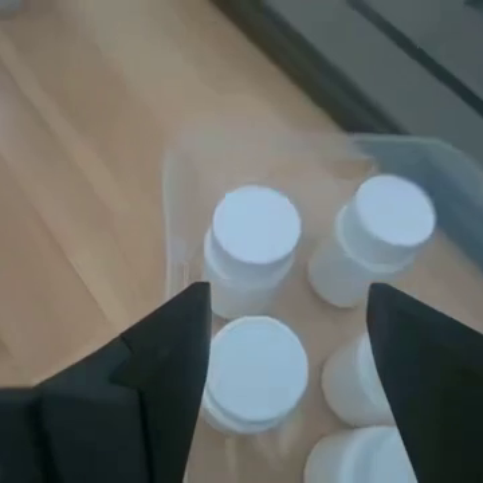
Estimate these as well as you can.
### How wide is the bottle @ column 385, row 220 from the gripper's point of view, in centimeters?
3.7 cm.

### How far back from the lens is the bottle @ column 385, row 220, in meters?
0.178 m.

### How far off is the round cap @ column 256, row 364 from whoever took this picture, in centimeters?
14.9 cm.

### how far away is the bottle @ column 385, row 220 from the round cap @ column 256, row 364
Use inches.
3.1 in.

